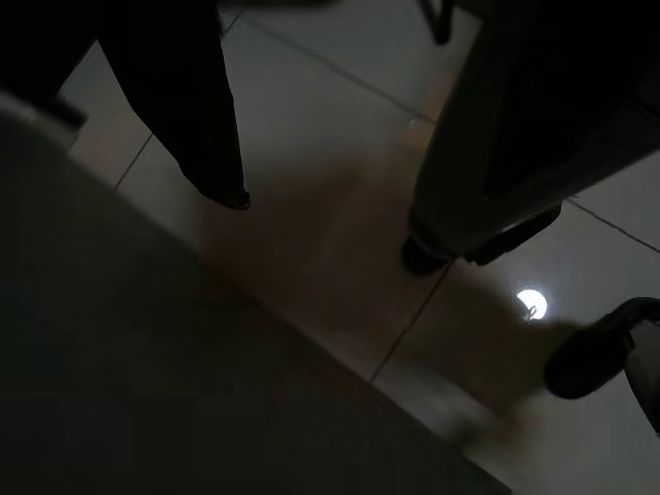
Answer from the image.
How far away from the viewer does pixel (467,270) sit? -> 62.7 centimeters
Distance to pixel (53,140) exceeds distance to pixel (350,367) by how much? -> 14.9 centimeters
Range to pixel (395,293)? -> 64.1 centimeters
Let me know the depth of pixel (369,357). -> 63.6 centimeters
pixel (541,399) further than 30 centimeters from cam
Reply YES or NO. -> YES
